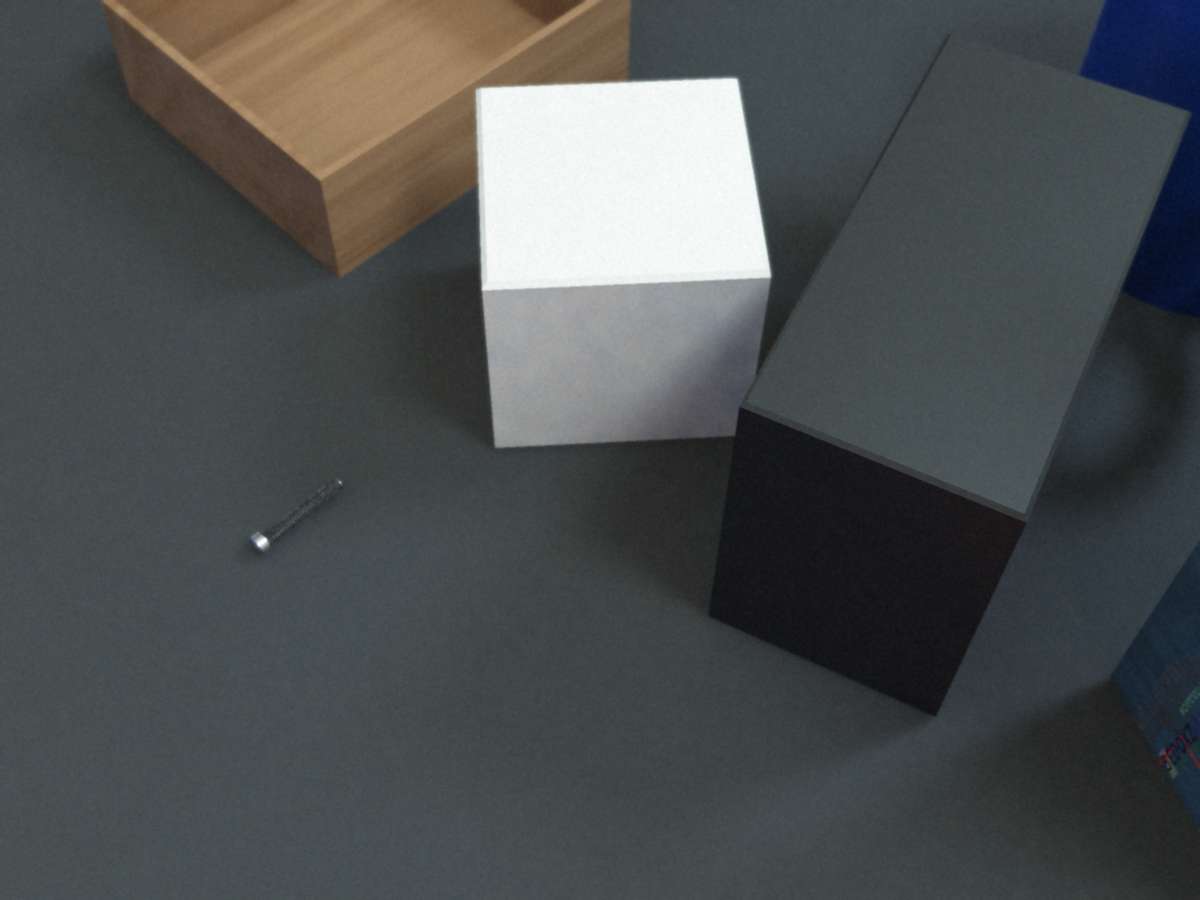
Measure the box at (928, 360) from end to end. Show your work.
True size ≈ 12.0 cm
Edges: (798, 655), (1058, 69)
Size in the image = √((1058 - 798)² + (655 - 69)²) = 641 px
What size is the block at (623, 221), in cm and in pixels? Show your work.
True size ≈ 7.3 cm
Edges: (618, 83), (633, 440)
Size in the image = √((633 - 618)² + (440 - 83)²) = 357 px
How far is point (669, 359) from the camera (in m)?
0.296
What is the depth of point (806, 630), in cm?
28.2
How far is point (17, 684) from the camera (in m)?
0.287
